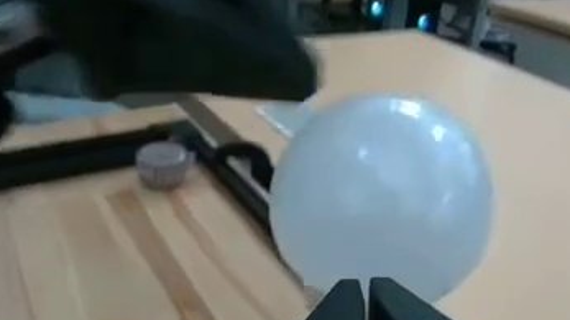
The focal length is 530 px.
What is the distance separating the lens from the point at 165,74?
0.583 feet

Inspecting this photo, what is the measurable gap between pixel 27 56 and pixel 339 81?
2.888 ft

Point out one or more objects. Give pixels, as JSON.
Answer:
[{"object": "bulb", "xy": [381, 214]}]

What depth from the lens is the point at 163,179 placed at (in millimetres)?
663

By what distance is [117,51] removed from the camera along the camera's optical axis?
17.3cm

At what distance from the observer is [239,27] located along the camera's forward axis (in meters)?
0.15

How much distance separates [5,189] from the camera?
65.3 cm

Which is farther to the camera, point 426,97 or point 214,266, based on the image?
point 426,97

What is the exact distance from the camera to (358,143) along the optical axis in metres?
0.13

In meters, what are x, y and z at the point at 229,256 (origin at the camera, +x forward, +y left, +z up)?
(0.556, 0.057, -0.101)

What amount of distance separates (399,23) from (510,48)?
22.42 inches

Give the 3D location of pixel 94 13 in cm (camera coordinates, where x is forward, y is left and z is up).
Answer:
(16.3, 5.4, 4.2)

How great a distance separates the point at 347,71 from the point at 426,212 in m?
0.98

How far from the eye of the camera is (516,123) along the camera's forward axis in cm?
89.6

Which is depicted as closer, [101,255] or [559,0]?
[101,255]

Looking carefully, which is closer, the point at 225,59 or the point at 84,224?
the point at 225,59

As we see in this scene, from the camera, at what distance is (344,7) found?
291.8 cm

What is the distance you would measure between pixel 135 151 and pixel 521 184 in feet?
1.70
